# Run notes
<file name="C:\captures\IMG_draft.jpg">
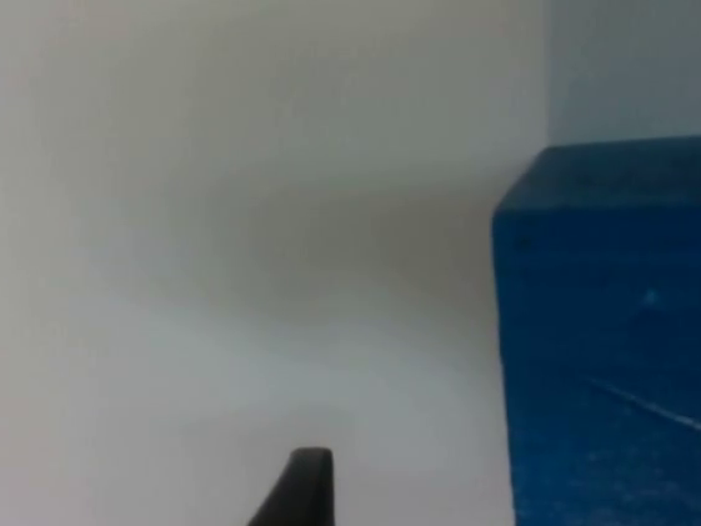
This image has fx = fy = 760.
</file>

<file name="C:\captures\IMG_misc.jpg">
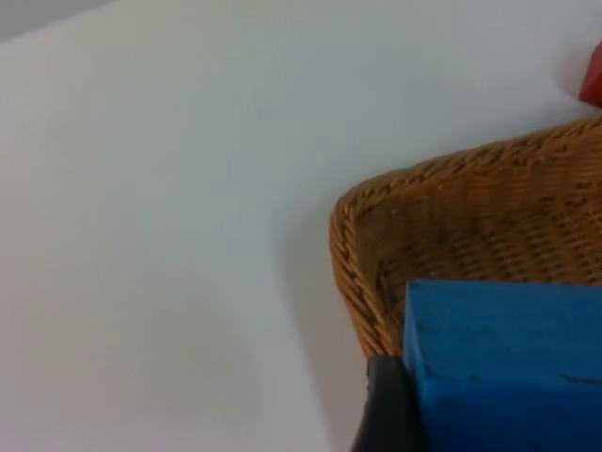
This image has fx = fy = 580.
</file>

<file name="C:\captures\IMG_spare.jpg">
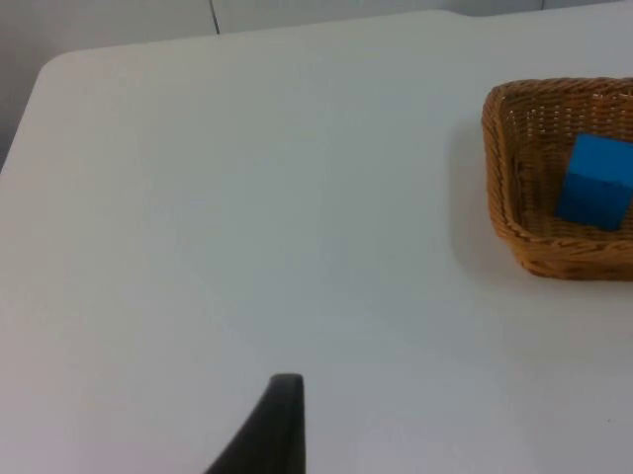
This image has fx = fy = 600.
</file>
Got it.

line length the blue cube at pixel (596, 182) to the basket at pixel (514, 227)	8 cm
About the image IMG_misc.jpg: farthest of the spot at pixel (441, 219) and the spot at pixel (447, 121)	the spot at pixel (447, 121)
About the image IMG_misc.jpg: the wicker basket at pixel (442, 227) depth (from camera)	36 cm
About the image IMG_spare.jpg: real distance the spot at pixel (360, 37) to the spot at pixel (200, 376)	46 cm
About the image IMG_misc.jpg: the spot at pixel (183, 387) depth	33 cm
